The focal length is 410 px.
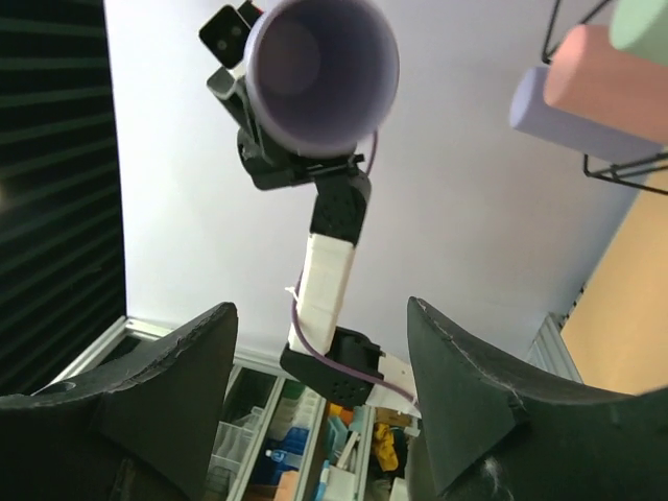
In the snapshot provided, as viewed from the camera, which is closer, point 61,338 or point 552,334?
point 552,334

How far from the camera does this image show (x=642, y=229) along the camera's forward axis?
59.9cm

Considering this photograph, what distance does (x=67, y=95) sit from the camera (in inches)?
83.65

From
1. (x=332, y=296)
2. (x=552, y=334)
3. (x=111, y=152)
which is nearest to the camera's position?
(x=332, y=296)

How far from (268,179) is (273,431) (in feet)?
8.137

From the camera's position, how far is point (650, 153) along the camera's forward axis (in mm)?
380

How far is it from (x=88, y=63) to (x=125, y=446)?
283.9 centimetres

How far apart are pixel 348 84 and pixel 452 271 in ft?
1.939

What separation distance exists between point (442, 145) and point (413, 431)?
2297mm

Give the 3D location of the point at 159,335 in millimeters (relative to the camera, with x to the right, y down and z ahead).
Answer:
(-427, 198, 991)

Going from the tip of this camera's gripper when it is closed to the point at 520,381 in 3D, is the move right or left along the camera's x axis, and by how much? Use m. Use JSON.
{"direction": "right", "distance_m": 0.039}

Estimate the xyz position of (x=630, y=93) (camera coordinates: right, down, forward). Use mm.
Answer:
(214, -116, 296)

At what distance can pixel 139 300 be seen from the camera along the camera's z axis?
992mm

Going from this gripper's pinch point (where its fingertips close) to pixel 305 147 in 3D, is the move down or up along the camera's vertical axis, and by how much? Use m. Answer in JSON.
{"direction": "up", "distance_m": 0.082}

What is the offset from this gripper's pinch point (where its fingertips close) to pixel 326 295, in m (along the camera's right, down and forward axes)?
(-0.007, 0.031, 0.345)

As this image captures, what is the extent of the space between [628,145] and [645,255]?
0.908 feet

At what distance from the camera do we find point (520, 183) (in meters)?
0.688

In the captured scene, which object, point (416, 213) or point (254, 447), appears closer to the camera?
point (416, 213)

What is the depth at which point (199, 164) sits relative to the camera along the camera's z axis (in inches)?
30.82

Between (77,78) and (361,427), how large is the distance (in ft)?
8.633

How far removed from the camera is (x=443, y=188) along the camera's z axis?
2.355 ft

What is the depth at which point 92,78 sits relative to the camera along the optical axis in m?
2.311

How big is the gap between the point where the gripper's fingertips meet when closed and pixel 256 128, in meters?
0.233

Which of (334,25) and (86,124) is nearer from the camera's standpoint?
(334,25)

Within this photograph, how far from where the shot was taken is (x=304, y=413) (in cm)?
271.2

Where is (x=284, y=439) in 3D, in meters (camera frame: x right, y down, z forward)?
(-0.320, 1.151, 2.536)

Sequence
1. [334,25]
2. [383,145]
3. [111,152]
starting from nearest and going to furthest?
1. [334,25]
2. [383,145]
3. [111,152]
